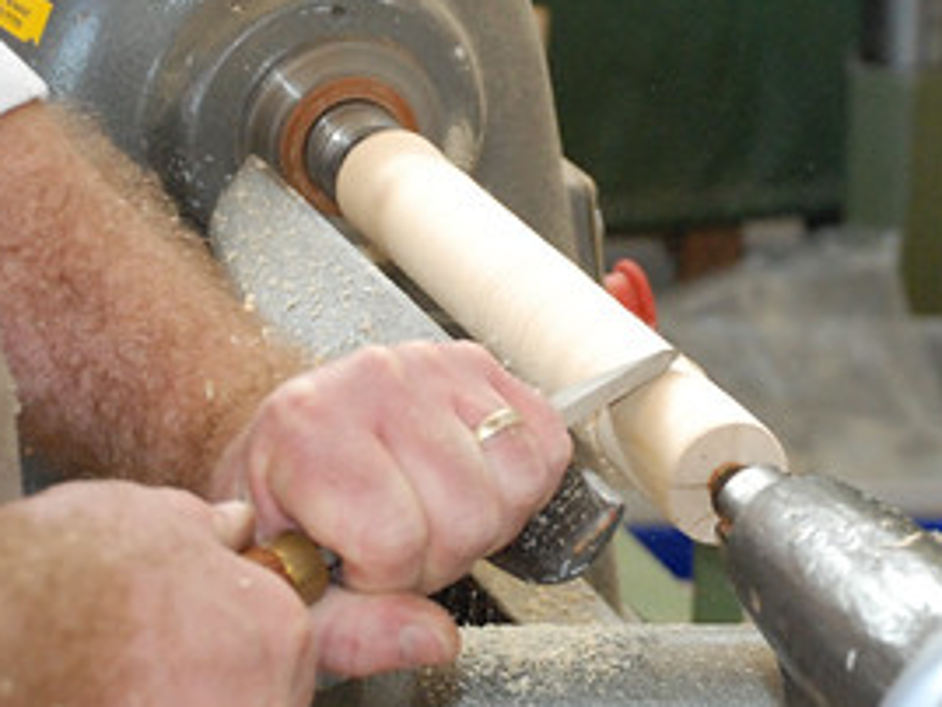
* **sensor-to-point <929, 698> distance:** 37.4 inches
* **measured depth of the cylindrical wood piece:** 47.2 inches
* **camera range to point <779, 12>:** 102.2 inches
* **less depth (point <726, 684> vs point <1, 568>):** point <1, 568>
